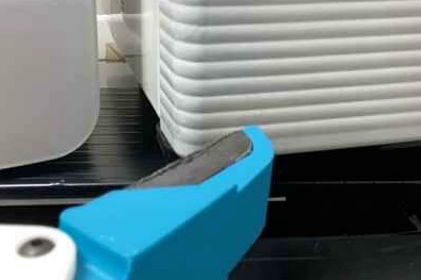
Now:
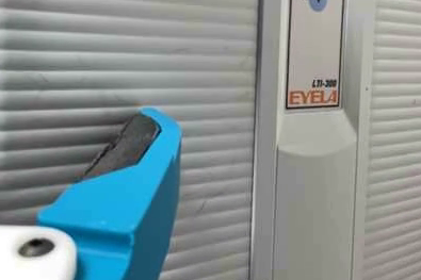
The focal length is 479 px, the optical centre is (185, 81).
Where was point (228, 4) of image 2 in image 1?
out of view
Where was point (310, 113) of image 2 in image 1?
out of view
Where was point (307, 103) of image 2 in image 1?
out of view
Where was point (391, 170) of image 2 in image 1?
out of view
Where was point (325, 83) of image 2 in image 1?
out of view
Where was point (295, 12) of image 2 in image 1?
out of view
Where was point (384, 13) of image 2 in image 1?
out of view
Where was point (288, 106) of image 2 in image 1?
out of view
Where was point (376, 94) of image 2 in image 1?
out of view
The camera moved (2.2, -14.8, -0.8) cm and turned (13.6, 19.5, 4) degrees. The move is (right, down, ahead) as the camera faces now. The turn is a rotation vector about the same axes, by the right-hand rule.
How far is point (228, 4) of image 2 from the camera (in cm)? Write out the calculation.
Same point in image 1: out of view, so can't triangulate
Estimated depth ≈ 20.1 cm
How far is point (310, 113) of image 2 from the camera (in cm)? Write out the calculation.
Same point in image 1: out of view, so can't triangulate
Estimated depth ≈ 23.0 cm
